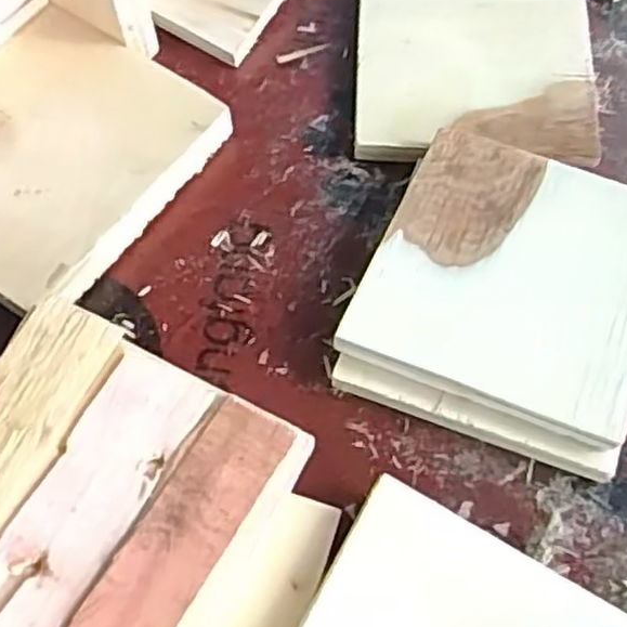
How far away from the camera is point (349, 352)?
0.799 ft

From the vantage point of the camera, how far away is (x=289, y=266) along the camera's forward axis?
0.27 metres

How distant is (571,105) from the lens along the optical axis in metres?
0.29

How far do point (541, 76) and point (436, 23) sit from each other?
4.6 cm

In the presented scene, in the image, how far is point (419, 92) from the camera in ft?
0.95

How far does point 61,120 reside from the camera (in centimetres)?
27.8

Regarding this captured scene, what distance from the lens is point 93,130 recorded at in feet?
0.90

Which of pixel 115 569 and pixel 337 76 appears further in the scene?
pixel 337 76

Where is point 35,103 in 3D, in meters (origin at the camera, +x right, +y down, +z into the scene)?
(-0.101, -0.076, 0.281)

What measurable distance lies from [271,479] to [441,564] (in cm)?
5.5

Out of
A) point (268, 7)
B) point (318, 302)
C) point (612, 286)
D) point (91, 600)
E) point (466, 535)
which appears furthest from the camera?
point (268, 7)

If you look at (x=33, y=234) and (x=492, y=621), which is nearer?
(x=492, y=621)

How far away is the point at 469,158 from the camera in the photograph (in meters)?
0.26

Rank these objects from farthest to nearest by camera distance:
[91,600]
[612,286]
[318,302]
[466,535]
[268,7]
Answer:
[268,7] > [318,302] > [612,286] > [466,535] > [91,600]

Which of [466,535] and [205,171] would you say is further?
[205,171]

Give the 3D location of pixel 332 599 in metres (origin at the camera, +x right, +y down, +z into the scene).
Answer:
(0.005, 0.078, 0.209)

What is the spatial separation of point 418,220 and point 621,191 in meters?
0.07

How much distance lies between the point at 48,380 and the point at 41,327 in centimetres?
1.7

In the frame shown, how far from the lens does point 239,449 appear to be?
0.687 ft

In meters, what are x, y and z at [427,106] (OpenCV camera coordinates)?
(0.043, -0.078, 0.288)

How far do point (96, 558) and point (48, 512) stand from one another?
0.02 meters

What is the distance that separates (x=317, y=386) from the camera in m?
0.25

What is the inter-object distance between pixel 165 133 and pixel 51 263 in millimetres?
62
